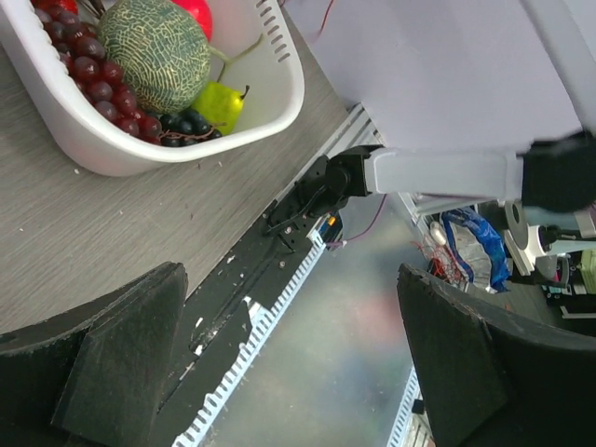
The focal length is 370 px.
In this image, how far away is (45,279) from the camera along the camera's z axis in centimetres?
35.3

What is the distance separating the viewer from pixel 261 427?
484 mm

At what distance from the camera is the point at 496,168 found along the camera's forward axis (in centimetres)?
39.8

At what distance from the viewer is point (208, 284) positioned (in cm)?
47.3

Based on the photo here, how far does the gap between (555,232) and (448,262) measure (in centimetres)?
66.5

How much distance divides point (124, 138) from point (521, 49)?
2.114ft

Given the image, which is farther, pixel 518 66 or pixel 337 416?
pixel 518 66

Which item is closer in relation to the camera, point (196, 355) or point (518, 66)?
point (196, 355)

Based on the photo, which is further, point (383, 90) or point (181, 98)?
point (383, 90)

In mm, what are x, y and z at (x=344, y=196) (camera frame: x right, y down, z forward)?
(68, -43, 551)

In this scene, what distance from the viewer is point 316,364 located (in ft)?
1.881

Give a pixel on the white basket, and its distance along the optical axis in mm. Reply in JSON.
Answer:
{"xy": [271, 103], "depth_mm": 454}

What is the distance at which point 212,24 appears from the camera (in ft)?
1.593

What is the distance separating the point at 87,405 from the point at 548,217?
58.51 inches

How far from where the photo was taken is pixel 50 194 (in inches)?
14.56

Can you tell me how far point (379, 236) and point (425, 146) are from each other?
22.9 cm

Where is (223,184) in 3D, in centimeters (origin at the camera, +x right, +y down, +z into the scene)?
(-10.8, -5.8, 51.9)

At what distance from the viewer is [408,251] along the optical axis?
0.829 metres
